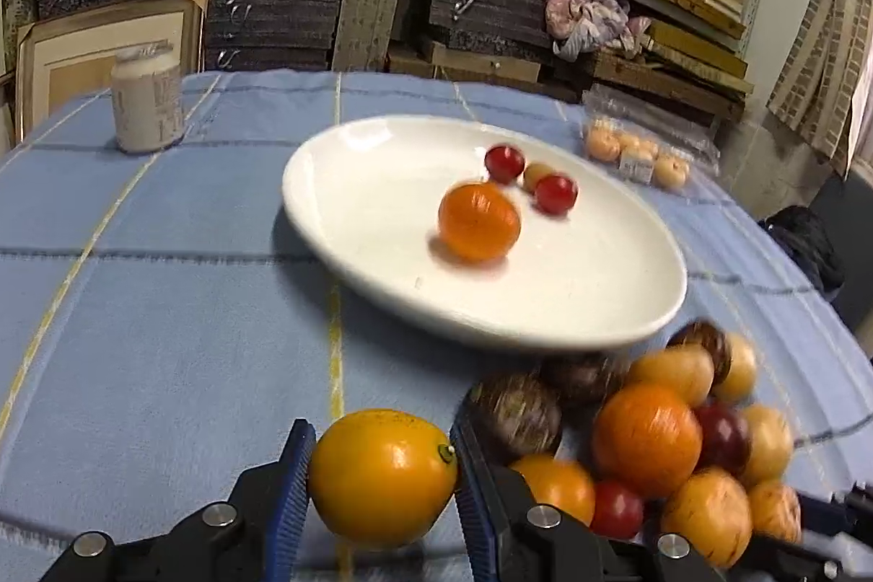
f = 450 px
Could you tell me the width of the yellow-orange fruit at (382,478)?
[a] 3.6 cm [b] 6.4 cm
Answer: a
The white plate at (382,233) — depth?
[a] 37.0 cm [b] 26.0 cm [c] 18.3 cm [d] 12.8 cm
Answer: b
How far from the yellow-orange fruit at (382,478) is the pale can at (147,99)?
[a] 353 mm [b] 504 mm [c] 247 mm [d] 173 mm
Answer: a
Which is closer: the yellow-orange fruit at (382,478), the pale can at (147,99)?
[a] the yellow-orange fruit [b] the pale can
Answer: a
